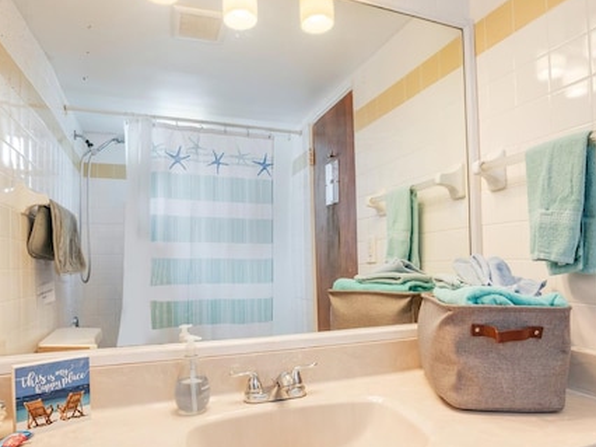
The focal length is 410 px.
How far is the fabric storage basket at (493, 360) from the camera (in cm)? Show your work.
Edge pixels: (419, 353), (571, 353)
True span ≈ 30.8 cm
Span in the image = 571 - 419 = 152 px
Distance = focal length · true span / span in the image = 410 · 30.8 / 152 = 83.1 cm
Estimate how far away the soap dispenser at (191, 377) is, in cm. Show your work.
Edge pixels: (190, 324), (190, 415)
True span ≈ 19.0 cm
Span in the image = 415 - 324 = 91 px
Distance = focal length · true span / span in the image = 410 · 19.0 / 91 = 85.6 cm
